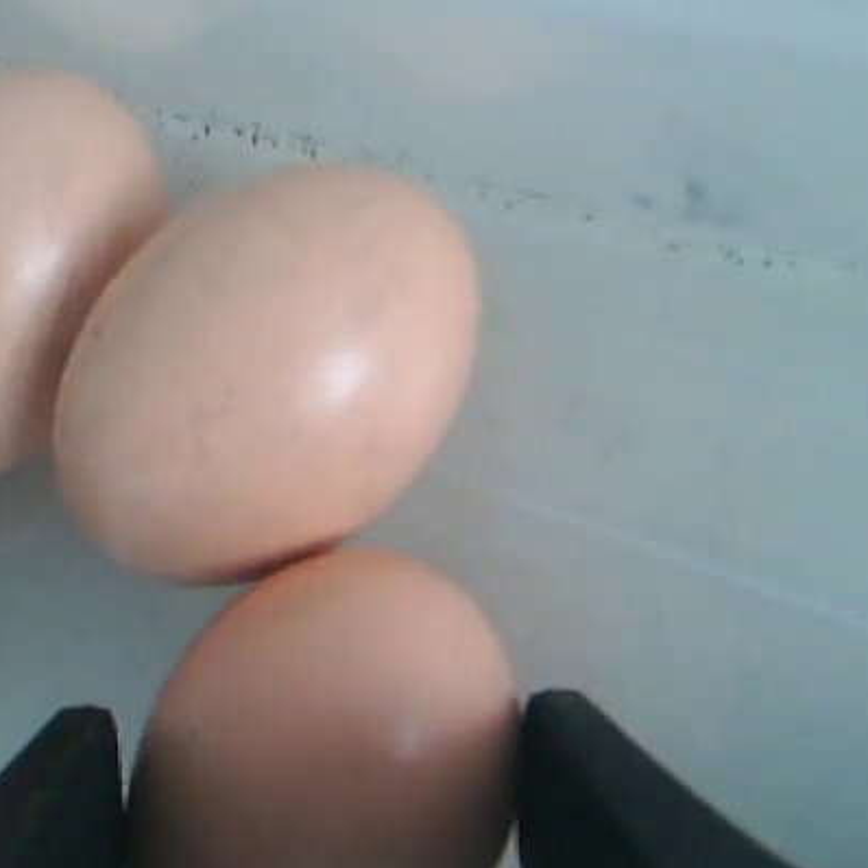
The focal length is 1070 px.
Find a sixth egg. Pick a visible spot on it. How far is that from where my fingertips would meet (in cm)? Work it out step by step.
Where the fingertips would meet: pixel (318, 783), depth ≈ 12.0 cm
Sixth egg: pixel (319, 788), depth ≈ 10.1 cm
Ahead = object depth − fingertip depth = 10.1 − 12.0 = -1.9 cm
Right of the fingertips ≈ 0.0 cm
Down from the fingertips ≈ -0.5 cm
Total distance = √(ahead² + right² + down²) = √((-1.9)² + 0.0² + (-0.5)²) = 2.0 cm
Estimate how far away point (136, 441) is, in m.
0.12
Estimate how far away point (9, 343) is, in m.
0.13
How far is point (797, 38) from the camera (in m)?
0.14
